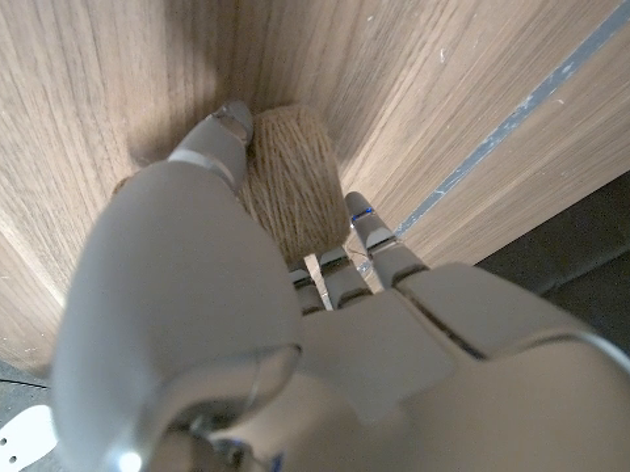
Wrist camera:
Check if the surface at (142, 143) is closer to camera than the surface at (495, 119).
[A] Yes [B] No
A
What's the camera's distance to the spool at pixel (290, 177)?
[A] 0.189 metres [B] 0.121 metres [C] 0.295 metres [D] 0.078 metres
B
does the surface at (57, 324) sit further than 0.65 metres away from the lens
[A] No [B] Yes
A
how much behind the surface at (134, 60) is the surface at (410, 188)
[A] 0.294 metres [B] 0.166 metres
B
how far away is the surface at (134, 60) from the spool at pixel (290, 177)
[A] 0.045 metres [B] 0.086 metres [C] 0.317 metres [D] 0.165 metres
B
